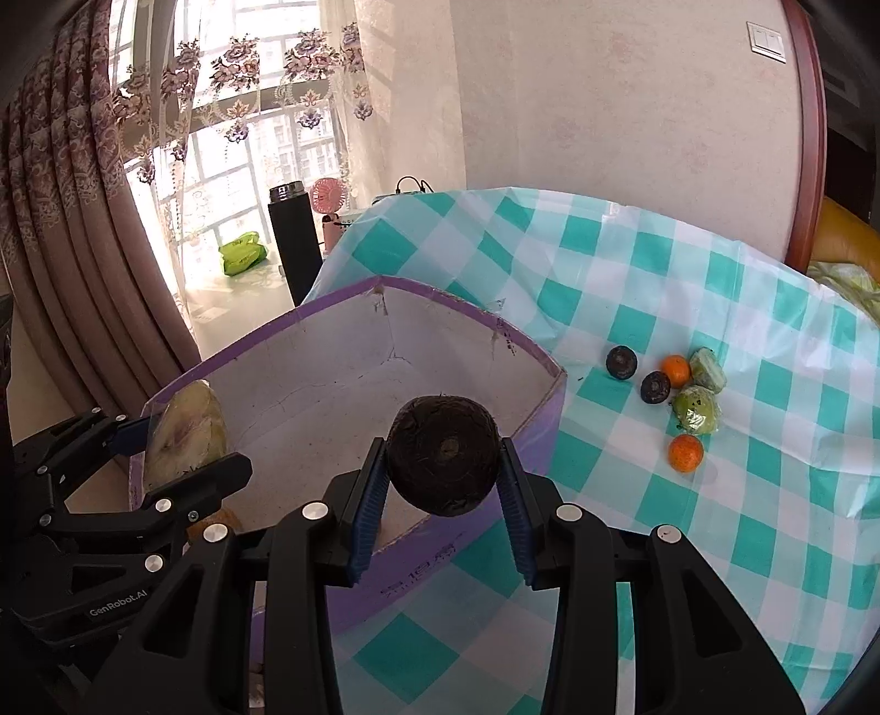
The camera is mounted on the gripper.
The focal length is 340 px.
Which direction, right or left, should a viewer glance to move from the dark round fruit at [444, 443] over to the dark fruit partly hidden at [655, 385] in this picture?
right
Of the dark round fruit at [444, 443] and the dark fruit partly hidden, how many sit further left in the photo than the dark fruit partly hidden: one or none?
one
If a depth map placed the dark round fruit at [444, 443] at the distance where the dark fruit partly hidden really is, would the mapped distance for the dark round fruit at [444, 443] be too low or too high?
too high
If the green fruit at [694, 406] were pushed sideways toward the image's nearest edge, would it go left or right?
right
